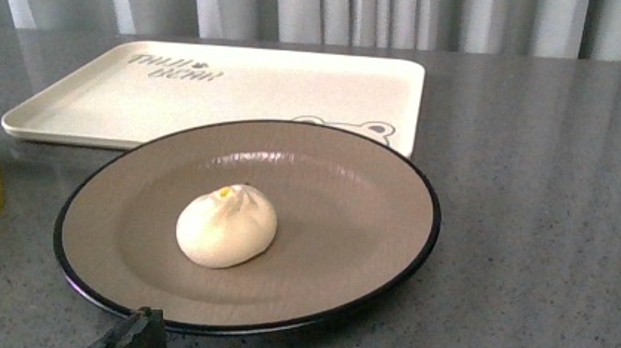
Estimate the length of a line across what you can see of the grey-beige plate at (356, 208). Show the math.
Physical span: about 21.2 cm
Edges: (55, 245), (438, 210)
Apparent span = sqrt((438 - 55)^2 + (245 - 210)^2) = 385 px
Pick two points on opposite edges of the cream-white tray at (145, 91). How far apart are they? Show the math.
Physical span: about 38.5 cm
Edges: (40, 91), (420, 103)
Apparent span = sqrt((420 - 40)^2 + (103 - 91)^2) = 380 px
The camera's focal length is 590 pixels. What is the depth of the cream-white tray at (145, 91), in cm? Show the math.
Distance from the camera = focal length * physical span / apparent span = 590 * 38.5 / 380 = 59.8 cm
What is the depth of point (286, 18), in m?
0.771
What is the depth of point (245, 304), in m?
0.306
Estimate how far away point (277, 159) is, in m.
0.428
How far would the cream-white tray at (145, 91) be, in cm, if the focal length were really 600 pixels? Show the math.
Distance from the camera = focal length * physical span / apparent span = 600 * 38.5 / 380 = 60.8 cm
